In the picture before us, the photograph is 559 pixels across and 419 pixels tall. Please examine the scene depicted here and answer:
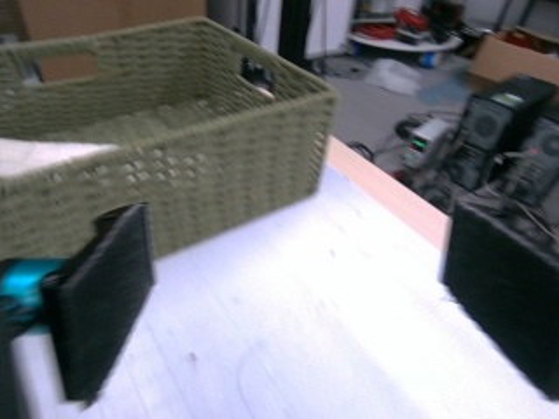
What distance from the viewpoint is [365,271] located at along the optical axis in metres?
0.343

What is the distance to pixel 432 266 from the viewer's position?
355 mm

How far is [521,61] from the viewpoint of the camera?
2102 mm

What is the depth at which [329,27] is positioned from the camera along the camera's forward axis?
7.184ft

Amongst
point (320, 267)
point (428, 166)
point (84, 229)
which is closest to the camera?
point (84, 229)

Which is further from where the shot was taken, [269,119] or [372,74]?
[372,74]

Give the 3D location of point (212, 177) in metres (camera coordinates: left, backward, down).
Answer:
(0.055, -0.309, -0.027)

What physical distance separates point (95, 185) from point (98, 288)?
0.672 ft

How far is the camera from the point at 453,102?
2225 millimetres

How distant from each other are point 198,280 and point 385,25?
274.6cm

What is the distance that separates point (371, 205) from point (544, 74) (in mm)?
2178

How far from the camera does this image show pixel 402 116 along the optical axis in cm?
206.1

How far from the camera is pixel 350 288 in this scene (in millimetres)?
327

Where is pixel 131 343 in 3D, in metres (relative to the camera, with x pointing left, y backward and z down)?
(0.108, -0.270, 0.097)

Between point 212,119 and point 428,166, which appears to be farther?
point 428,166

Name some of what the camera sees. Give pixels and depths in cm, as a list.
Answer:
- basket wall (151, 184): 27.7 cm
- cloth (0, 157): 37.4 cm

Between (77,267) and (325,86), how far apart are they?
31.6 cm

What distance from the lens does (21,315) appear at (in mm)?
62
